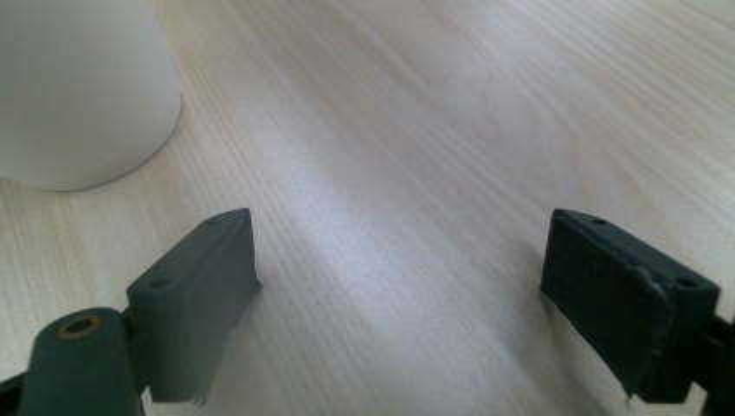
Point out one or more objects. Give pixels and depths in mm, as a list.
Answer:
- single cup [78, 96]: 94 mm

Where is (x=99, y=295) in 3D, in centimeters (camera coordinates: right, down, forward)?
(-7.3, 2.4, 10.2)

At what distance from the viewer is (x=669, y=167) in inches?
4.77

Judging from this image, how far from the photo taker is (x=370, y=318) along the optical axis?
0.099 metres

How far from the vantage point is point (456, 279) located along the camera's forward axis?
0.341ft

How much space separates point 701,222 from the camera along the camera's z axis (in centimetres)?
11.2

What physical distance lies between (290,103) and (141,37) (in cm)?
5.0

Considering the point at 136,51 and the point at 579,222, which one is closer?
the point at 579,222

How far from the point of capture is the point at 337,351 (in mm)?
95

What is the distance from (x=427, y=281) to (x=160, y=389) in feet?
0.218

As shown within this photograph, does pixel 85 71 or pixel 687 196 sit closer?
pixel 85 71

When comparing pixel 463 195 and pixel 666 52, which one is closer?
pixel 463 195

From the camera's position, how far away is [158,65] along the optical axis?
4.28 inches

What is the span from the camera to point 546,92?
13.8 centimetres

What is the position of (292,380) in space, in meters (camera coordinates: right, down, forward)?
(-0.018, 0.043, 0.092)

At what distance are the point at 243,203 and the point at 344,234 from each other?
3.3 centimetres

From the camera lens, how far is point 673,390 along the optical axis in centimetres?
6.1

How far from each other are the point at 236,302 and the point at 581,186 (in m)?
0.106
